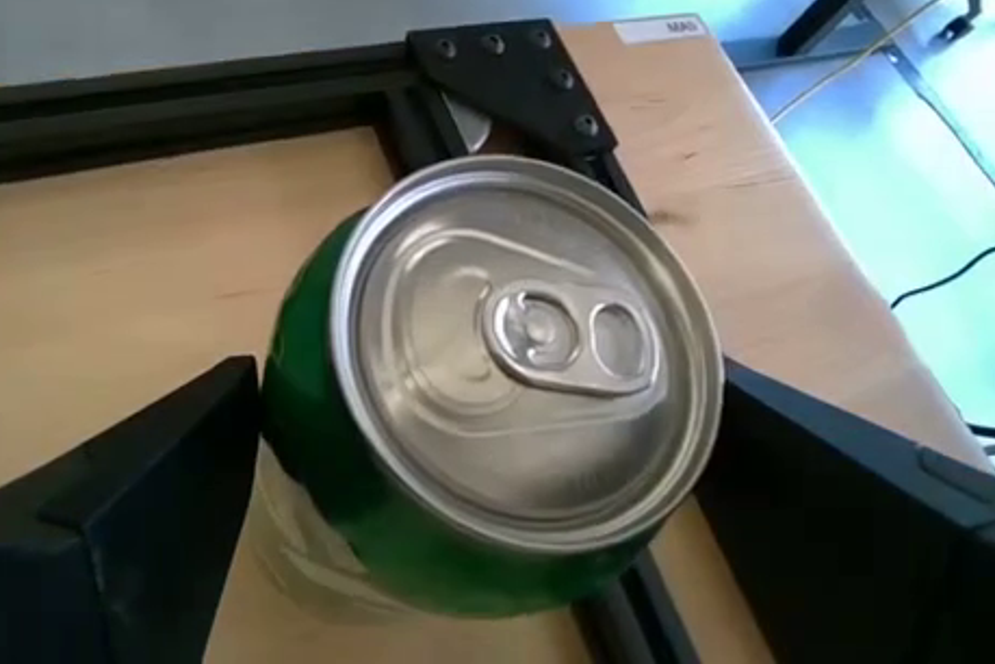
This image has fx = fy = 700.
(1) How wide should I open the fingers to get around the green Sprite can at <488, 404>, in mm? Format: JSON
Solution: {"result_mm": 63}
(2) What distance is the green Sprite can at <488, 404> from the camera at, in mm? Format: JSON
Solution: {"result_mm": 88}
